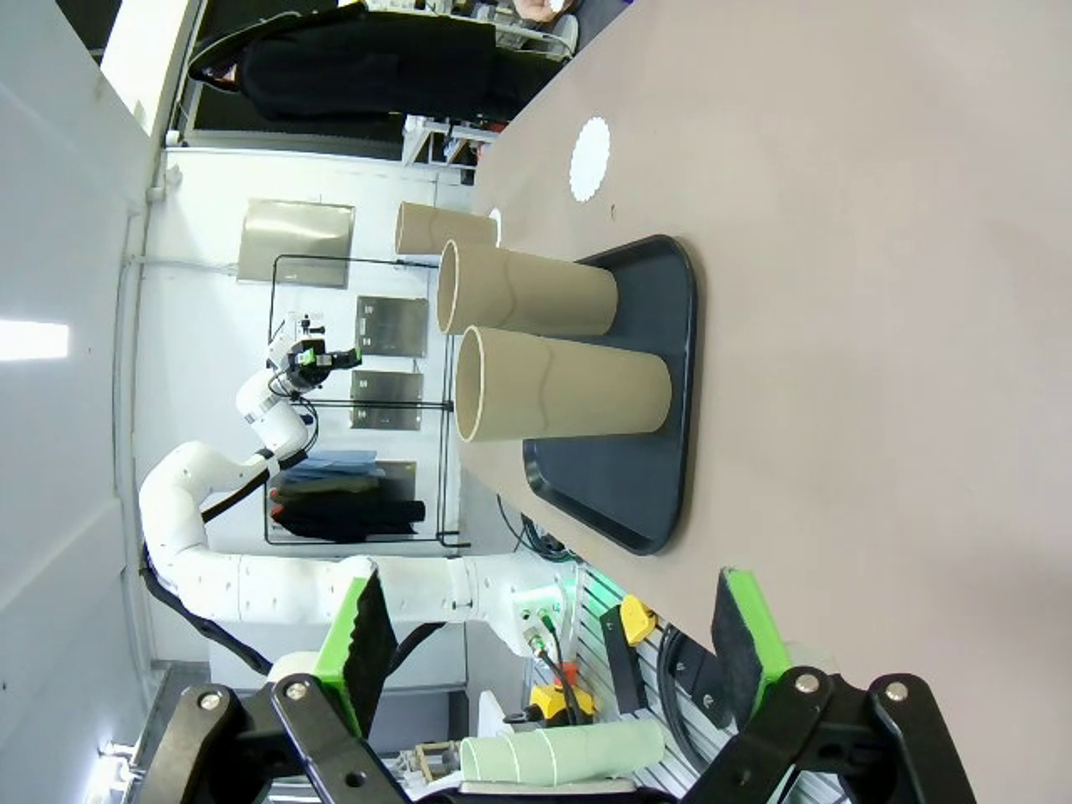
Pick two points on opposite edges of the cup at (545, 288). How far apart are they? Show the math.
Actual span ≈ 16.4 cm
Endpoints: (439, 287), (615, 289)
Apparent span = sqrt((615 - 439)^2 + (289 - 287)^2) = 176 px
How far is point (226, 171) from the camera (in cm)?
378.3
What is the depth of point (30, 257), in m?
2.06
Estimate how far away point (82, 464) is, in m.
2.92
